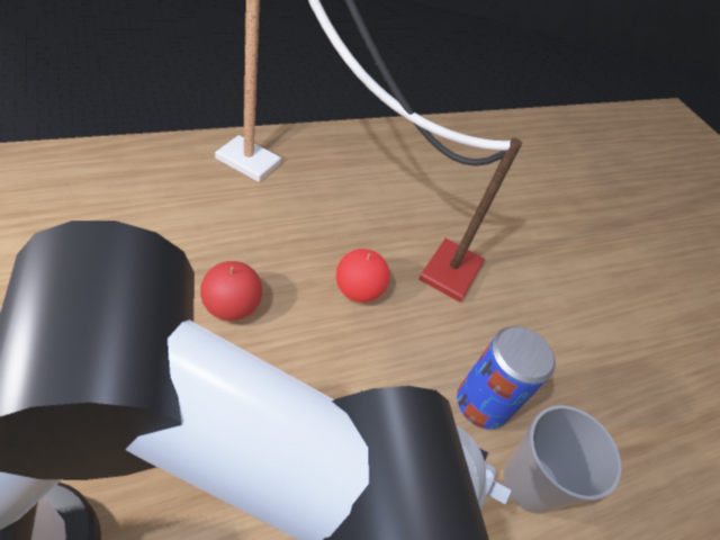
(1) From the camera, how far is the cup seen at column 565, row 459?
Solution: approx. 56.7 cm
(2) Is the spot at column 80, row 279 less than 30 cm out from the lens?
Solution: yep
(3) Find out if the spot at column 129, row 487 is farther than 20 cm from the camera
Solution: yep
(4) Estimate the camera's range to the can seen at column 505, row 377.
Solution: approx. 52.4 cm
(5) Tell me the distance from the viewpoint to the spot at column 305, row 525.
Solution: approx. 21.6 cm
